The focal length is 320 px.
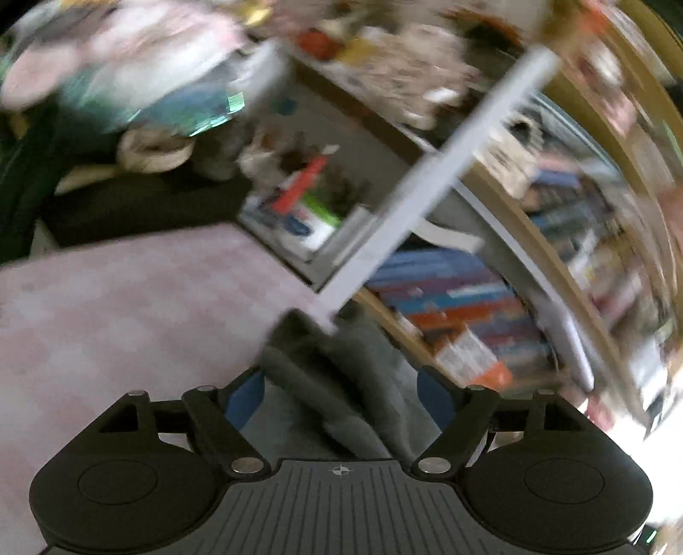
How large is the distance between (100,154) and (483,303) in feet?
2.08

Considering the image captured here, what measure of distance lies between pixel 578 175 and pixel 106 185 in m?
0.73

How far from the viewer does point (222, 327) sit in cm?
25.6

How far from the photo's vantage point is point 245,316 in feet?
0.96

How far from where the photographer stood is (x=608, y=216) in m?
0.48

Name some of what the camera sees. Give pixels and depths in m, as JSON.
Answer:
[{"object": "pink mat", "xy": [107, 320], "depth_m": 0.163}]

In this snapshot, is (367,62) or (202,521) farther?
(367,62)

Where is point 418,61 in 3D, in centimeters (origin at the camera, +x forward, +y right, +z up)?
(37.6, 11.5, 35.1)

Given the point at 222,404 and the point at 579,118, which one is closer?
the point at 222,404

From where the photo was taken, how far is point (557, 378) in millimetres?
578

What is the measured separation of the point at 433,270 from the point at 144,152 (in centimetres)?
48.7

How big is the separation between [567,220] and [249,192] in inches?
23.40

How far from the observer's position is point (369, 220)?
0.52 meters

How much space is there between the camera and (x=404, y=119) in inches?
17.92

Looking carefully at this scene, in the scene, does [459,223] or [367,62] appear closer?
[367,62]

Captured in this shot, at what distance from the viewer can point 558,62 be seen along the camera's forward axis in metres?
0.35

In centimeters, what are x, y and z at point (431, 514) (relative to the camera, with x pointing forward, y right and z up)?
(4.4, 1.5, -3.8)

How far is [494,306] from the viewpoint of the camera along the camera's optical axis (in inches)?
22.15
